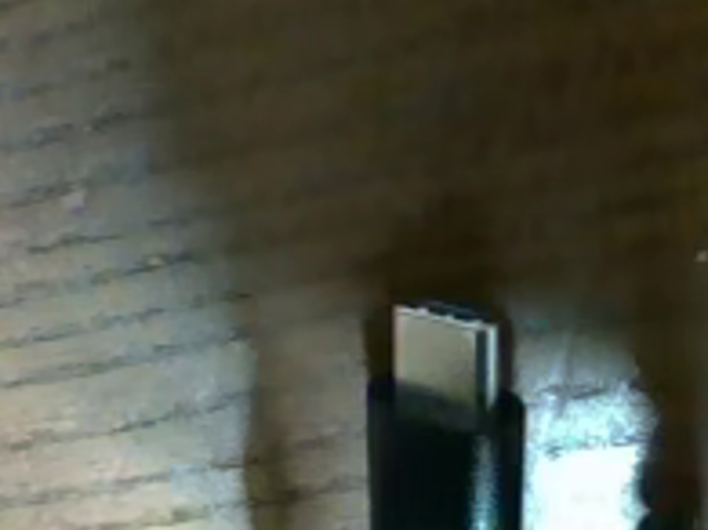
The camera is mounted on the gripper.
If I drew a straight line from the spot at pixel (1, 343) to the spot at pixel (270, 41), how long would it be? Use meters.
0.036 meters
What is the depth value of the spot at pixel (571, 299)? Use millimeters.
85 millimeters
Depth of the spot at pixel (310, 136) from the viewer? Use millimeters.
83 millimeters
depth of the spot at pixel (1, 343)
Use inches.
3.8 inches
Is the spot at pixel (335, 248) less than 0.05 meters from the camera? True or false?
false
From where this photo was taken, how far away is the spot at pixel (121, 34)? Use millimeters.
82 millimeters
